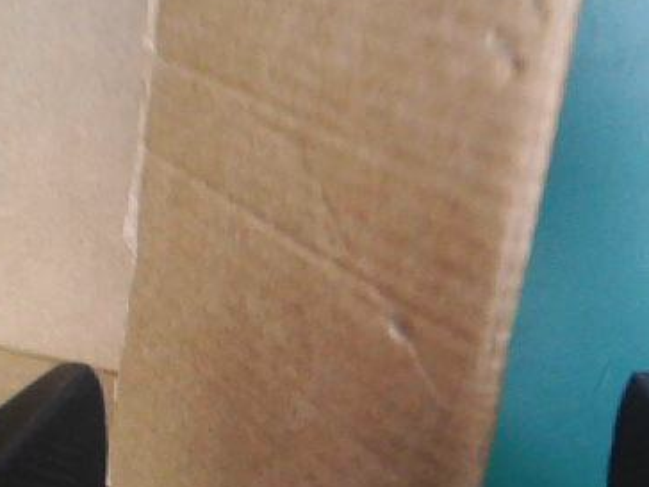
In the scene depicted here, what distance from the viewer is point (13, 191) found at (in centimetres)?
24.3

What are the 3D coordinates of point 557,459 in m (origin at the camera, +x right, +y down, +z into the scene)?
(0.061, 0.056, 0.233)

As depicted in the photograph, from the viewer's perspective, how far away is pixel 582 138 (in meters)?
0.210

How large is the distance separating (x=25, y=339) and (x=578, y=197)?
158 millimetres

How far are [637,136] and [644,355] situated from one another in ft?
0.182

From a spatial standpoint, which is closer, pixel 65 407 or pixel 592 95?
pixel 65 407

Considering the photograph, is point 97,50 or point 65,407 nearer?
point 65,407

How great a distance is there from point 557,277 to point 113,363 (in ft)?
0.410

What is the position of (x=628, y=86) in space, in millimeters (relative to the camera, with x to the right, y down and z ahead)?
(72, -37, 205)

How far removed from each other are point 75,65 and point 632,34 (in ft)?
0.454

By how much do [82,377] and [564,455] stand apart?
155 millimetres

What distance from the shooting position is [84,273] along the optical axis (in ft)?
0.806

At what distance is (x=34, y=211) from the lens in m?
0.244

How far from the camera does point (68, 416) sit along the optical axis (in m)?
0.108

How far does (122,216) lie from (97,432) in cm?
12.6

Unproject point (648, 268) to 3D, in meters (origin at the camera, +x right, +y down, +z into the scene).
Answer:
(0.079, 0.006, 0.215)

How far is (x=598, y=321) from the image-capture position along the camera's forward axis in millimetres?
221

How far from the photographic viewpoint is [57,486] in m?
0.106

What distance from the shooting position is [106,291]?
246 mm

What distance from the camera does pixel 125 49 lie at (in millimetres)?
225
